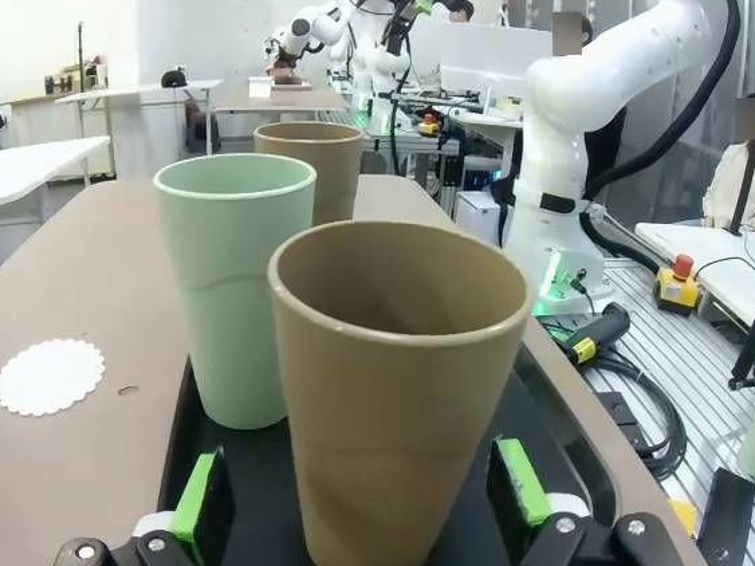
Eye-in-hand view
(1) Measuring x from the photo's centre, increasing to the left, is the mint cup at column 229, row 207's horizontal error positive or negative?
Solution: positive
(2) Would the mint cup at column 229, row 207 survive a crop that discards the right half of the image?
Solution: yes
